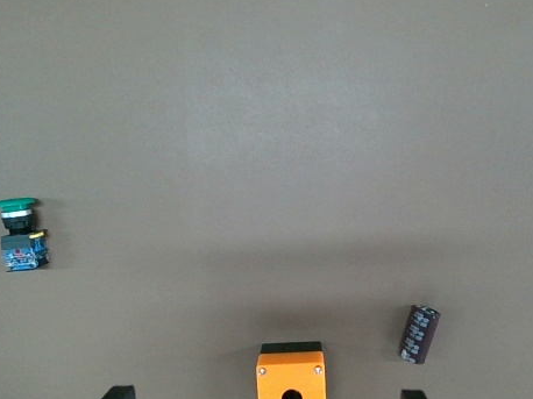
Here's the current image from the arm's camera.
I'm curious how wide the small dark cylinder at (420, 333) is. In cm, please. Approx. 3.4 cm.
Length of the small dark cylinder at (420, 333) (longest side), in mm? Approx. 67 mm.
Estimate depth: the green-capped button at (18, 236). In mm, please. Approx. 483 mm.
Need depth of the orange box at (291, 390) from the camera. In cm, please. Approx. 48.6 cm.
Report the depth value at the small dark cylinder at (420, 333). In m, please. Approx. 0.505 m.
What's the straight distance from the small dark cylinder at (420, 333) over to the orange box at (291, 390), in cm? Approx. 15.7 cm.
